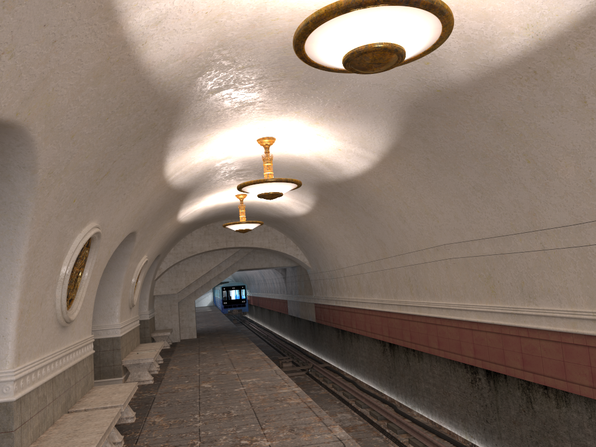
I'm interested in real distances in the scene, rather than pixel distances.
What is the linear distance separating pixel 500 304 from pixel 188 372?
272 inches

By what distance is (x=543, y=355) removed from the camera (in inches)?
246

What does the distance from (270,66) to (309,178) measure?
5151 millimetres

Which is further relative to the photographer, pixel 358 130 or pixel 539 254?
pixel 358 130

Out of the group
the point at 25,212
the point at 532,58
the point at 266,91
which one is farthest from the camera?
the point at 266,91

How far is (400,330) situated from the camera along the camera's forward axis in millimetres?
10638

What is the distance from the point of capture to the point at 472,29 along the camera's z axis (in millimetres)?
4367

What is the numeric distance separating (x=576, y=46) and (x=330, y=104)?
308cm

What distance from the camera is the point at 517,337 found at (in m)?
6.74

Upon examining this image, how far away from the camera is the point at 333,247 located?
13984 millimetres

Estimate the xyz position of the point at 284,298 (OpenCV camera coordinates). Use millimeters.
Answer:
(-657, 3620, 24790)

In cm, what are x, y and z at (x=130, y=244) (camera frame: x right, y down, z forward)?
(-313, 39, 964)

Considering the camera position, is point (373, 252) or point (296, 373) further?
point (296, 373)

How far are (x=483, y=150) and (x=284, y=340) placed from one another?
19857 mm

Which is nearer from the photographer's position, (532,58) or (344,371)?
(532,58)

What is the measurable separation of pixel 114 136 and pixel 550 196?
4488 millimetres

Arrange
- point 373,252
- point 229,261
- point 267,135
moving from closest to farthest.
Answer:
1. point 267,135
2. point 373,252
3. point 229,261

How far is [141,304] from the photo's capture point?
52.4 ft

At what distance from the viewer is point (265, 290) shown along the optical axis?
3167cm

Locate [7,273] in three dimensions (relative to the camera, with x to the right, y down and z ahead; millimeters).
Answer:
(-2407, 413, 4282)

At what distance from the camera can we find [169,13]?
141 inches

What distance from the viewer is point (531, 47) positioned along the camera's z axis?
426 cm

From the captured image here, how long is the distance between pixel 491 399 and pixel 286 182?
4.39m
